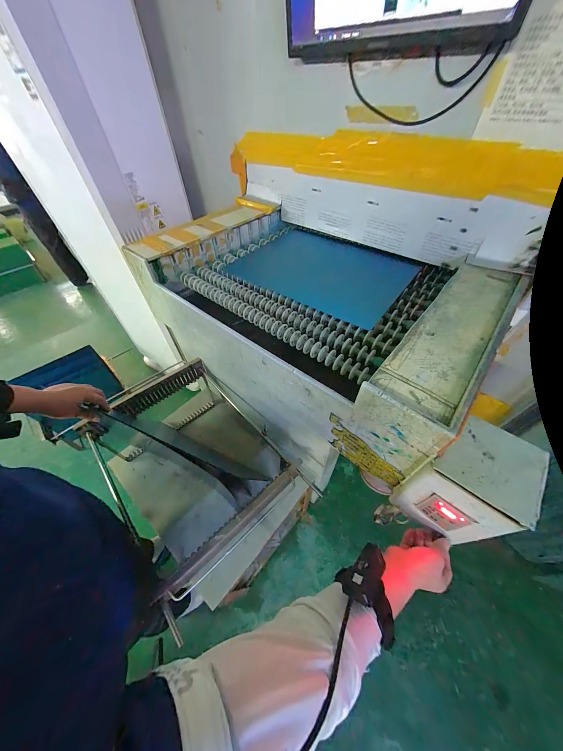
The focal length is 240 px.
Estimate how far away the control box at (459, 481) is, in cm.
43.4
